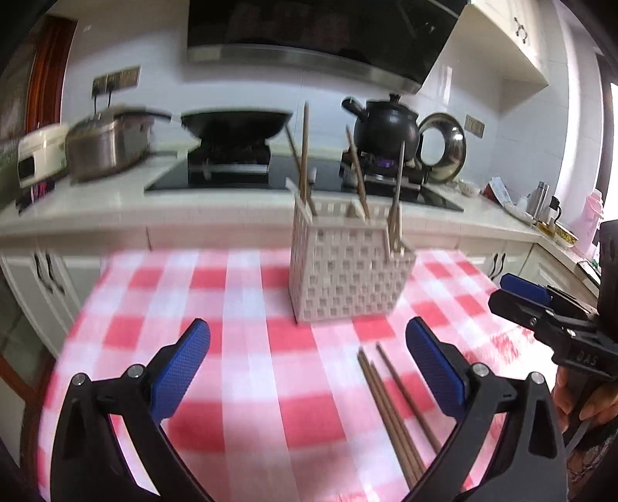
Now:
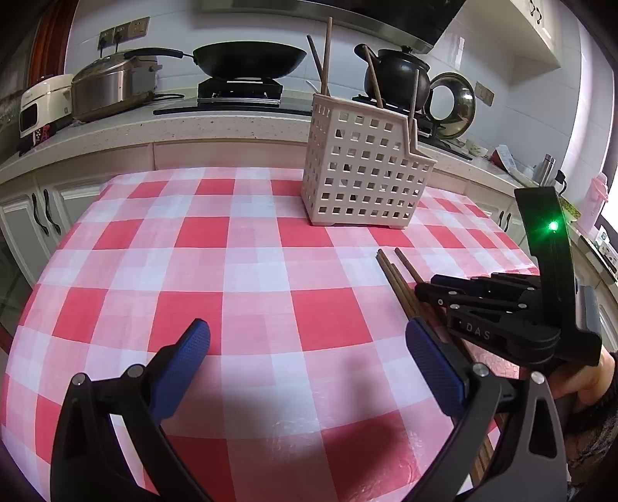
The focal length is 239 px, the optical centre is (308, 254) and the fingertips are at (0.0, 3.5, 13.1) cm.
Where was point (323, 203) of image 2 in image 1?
[307, 308]
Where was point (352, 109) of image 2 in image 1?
[328, 229]
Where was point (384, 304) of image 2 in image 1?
[361, 405]
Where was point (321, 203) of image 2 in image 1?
[305, 308]
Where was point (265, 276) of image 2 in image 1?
[257, 384]
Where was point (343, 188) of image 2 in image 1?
[325, 294]
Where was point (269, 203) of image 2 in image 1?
[259, 299]
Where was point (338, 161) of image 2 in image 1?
[318, 274]
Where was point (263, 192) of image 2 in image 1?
[253, 285]
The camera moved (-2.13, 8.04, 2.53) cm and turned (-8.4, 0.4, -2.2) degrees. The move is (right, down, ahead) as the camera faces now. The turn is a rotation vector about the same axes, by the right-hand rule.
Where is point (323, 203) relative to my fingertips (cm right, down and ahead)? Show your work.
Match in image 1: (307, 308)
Lens distortion: small
Without the rotation = (307, 308) rotated by (8.4, -0.4, 2.2) degrees = (304, 272)
Disparity in y = 272 − 203 = 69 px
Pixels from centre = 272 − 254 = 18 px
Depth = (focal length × move down − pixels from centre × move ahead) / disparity = (239 × 8.04 − 18 × 2.53) / 69 = (1921.56 − 45.54) / 69 = 1876.02 / 69 = 27.2 cm
Right of the camera ≈ 1.8 cm
Down from the camera ≈ -5.9 cm
From the fingertips = (right, down, depth) − fingertips = (1.8, -5.9, 27.2) − (0.0, 3.5, 13.1) = (1.8, -9.4, 14.1) cm
Between the fingers? no
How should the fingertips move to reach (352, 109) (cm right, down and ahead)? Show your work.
Match in image 1: (328, 229)
Lens distortion: too large to triangulate
Depth by eye ≈ 19.4 cm
Right of the camera ≈ 4.2 cm
Down from the camera ≈ -13.7 cm
From the fingertips = (right, down, depth) − fingertips = (4.2, -13.7, 19.4) − (0.0, 3.5, 13.1) = (4.2, -17.2, 6.3) cm
Between the fingers? no
